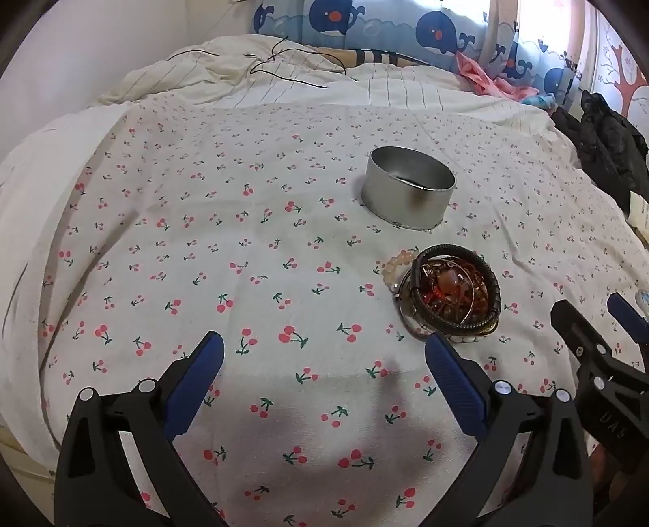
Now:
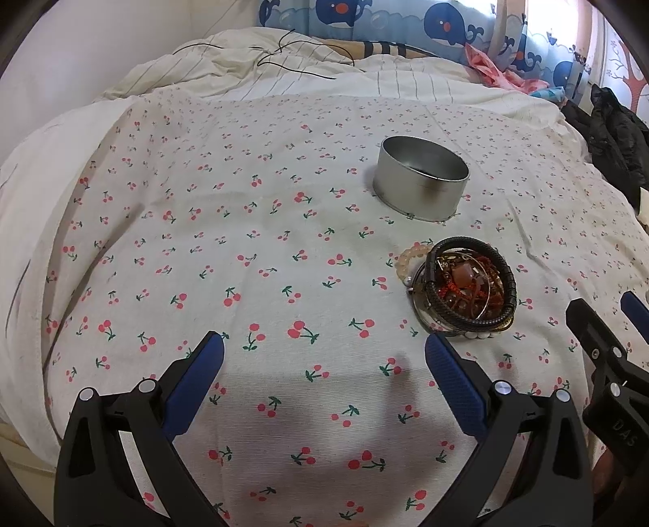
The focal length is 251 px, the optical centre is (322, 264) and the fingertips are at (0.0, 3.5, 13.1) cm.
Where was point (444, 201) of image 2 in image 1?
[431, 210]
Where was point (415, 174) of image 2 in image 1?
[402, 184]
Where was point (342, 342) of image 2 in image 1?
[331, 346]
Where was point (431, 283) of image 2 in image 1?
[416, 289]
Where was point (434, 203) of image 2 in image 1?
[420, 212]
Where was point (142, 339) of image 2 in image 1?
[138, 344]
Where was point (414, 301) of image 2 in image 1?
[400, 307]
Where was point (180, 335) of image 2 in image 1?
[175, 340]
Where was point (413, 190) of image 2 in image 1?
[401, 200]
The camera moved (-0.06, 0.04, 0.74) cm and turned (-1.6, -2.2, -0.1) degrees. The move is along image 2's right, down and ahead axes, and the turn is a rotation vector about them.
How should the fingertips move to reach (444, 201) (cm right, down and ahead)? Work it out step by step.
In image 1: (431, 210)
Lens distortion: too large to triangulate
Depth by eye ≈ 21.4 cm
Right of the camera ≈ 11.7 cm
Down from the camera ≈ -6.0 cm
Offset = (right, down, depth) − fingertips = (11.7, -6.0, 21.4) − (0.0, 3.5, 13.1) = (11.7, -9.5, 8.3) cm
Between the fingers? no
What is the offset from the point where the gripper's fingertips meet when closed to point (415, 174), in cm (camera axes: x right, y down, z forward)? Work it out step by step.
In image 1: (402, 184)
Lens distortion: small
Corrected for the turn = (402, 184) rotated by (1.6, 2.2, 0.1) degrees = (414, 175)
Parallax in x = 414 − 415 = -1 px, too small to triangulate
Depth by eye ≈ 20.0 cm
Right of the camera ≈ 8.2 cm
Down from the camera ≈ -8.0 cm
Offset = (right, down, depth) − fingertips = (8.2, -8.0, 20.0) − (0.0, 3.5, 13.1) = (8.2, -11.5, 6.9) cm
Between the fingers? no
